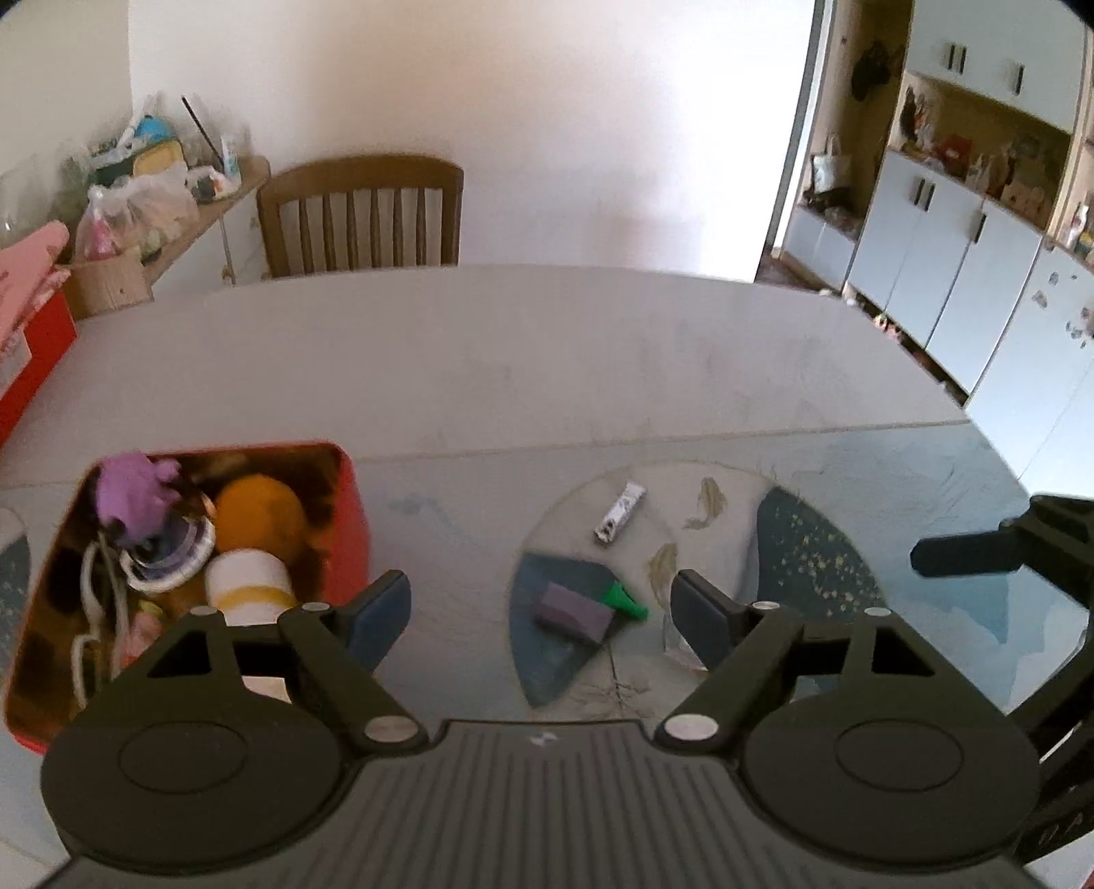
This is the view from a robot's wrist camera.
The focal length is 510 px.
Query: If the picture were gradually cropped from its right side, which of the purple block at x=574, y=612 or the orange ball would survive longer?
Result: the orange ball
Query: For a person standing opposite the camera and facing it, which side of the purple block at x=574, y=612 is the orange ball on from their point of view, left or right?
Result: right
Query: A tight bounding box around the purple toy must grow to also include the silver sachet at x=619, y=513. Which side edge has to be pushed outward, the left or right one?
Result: right
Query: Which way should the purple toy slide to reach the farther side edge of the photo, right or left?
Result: right
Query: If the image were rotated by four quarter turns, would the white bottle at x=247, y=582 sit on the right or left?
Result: left
